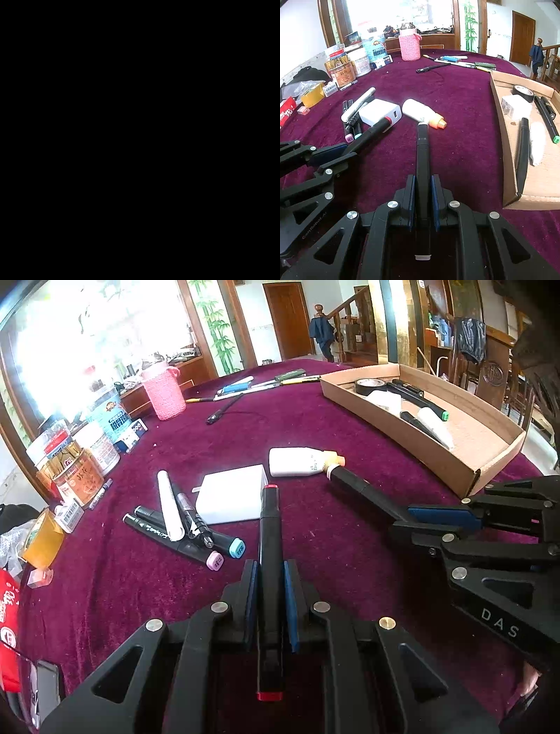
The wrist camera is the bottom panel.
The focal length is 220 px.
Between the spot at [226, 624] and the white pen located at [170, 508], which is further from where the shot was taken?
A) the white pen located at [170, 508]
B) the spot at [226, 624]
A

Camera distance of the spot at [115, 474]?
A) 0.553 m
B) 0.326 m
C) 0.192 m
B

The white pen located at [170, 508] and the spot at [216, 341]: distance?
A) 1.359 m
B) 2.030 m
A

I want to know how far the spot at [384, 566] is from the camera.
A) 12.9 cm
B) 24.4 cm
A

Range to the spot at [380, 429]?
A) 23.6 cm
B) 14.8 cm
A

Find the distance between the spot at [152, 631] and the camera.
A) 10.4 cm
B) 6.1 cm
B

